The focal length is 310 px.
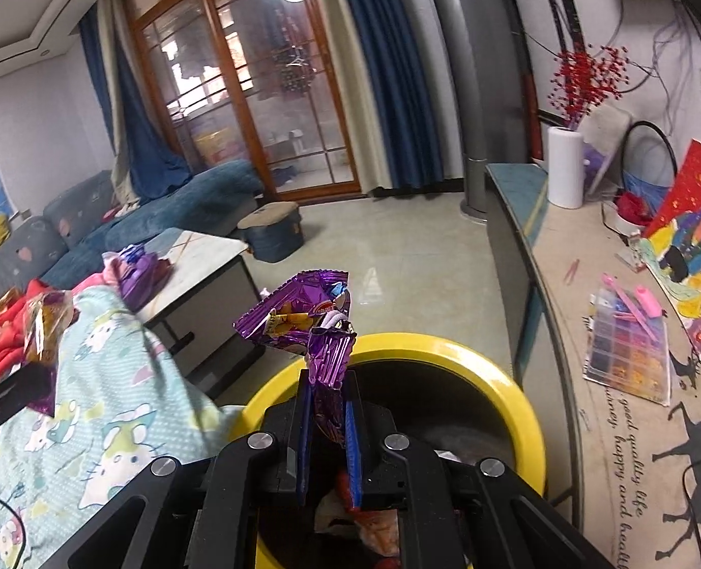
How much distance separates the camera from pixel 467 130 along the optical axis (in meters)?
1.354

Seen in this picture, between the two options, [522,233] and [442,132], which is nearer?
[522,233]

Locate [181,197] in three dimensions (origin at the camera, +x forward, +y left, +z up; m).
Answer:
(1.638, 1.008, 0.546)

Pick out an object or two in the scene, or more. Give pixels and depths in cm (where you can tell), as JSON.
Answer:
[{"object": "painting", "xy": [690, 244]}, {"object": "paper roll", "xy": [564, 166], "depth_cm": 57.6}, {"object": "purple wrapper", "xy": [309, 316], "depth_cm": 12.7}, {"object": "low table", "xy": [208, 260], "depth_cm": 84.2}, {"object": "bin", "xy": [492, 371], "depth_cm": 25.2}, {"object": "gold wrapper", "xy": [44, 326]}]

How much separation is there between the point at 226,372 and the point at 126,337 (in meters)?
0.664

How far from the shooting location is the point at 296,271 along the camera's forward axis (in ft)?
4.936

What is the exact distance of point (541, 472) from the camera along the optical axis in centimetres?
16.6

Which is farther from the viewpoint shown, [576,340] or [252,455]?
[576,340]

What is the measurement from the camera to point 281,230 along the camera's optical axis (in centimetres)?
156.0

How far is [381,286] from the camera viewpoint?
1272 mm

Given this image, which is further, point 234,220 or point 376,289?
point 234,220

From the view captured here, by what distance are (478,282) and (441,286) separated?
0.496 ft

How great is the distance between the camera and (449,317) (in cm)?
104.5

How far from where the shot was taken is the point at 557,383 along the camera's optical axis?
0.354 meters

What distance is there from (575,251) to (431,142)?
143.0 centimetres

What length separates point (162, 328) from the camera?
28.16 inches

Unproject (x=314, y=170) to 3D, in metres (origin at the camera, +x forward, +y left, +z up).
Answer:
(2.321, 0.269, 0.898)

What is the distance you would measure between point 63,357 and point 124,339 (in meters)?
0.170
